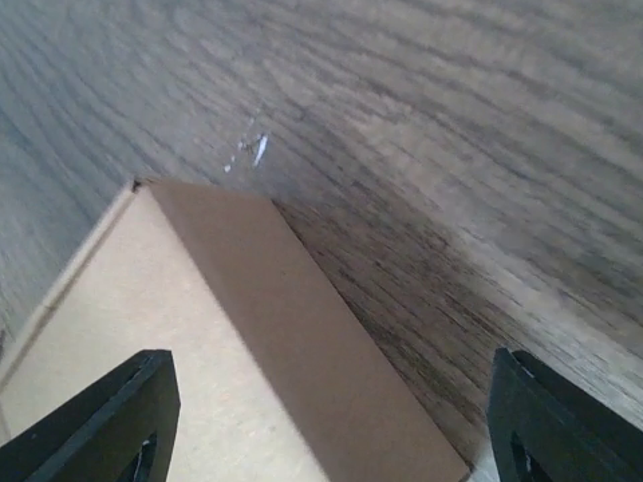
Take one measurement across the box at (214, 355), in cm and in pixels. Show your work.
Real size ≈ 12.4 cm
Endpoints: (49, 295), (444, 439)
Apparent size = √((444 − 49)² + (439 − 295)²) = 420 px
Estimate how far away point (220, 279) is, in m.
0.13
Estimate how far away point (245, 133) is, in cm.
20.6
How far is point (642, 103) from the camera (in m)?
0.13
